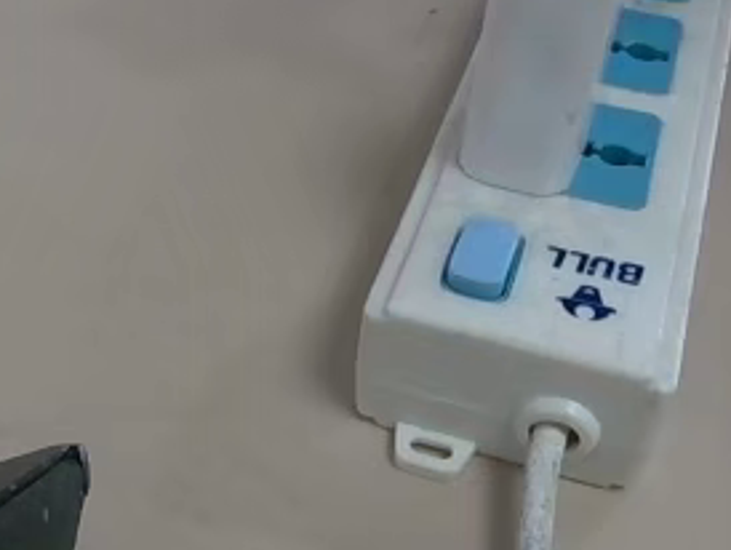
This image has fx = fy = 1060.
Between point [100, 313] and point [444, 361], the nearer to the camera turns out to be point [444, 361].
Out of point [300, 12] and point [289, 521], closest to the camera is point [289, 521].
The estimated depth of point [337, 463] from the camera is 7.4in.
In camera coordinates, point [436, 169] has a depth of 8.0in.
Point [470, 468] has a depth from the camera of 7.5in.
